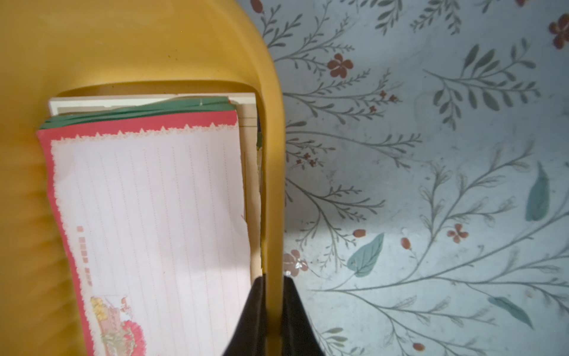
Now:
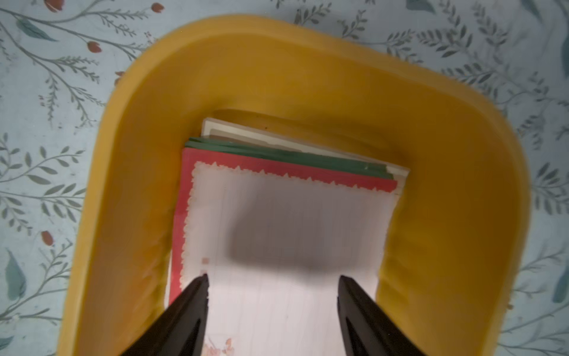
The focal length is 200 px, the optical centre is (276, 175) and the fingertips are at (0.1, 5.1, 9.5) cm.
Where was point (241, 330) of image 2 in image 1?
[131, 290]
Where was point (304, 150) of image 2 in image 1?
[137, 104]
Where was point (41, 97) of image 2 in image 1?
out of view
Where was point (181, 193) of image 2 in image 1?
[48, 172]
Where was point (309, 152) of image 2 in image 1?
[142, 104]
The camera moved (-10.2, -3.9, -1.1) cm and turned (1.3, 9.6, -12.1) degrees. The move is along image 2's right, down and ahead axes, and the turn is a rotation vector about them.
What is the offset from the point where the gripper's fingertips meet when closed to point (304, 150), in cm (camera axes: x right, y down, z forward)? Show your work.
In image 1: (137, 104)
Lens distortion: small
Without the rotation = (137, 104) rotated by (-1.3, -9.6, 12.1) degrees = (104, 65)
Shift in x = 104 − 304 = -200 px
Pixels from centre = 104 − 276 = -172 px
Depth = (focal length × move right − pixels from centre × move ahead) / shift = (200 × (-10.2) − (-172) × (-1.1)) / (-200) = (-2040 − 189.2) / (-200) = -2229.2 / (-200) = 11.1 cm
Right of the camera = (x − centre x) × depth / focal length = (304 − 276) × 11.1 / 200 = 1.6 cm
Down from the camera = (y − centre y) × depth / focal length = (150 − 175) × 11.1 / 200 = -1.4 cm
From the fingertips = (right, down, depth) − fingertips = (1.6, -1.4, 11.1) − (0.1, 5.1, 9.5) = (1.5, -6.5, 1.6) cm
Between the fingers? no
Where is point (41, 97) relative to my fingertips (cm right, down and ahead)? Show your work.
In image 1: out of view, so can't triangulate
Depth ≈ 12.0 cm
Right of the camera ≈ -14.2 cm
Down from the camera ≈ -4.3 cm
From the fingertips = (right, down, depth) − fingertips = (-14.2, -4.3, 12.0) − (0.1, 5.1, 9.5) = (-14.3, -9.4, 2.5) cm
Between the fingers? no
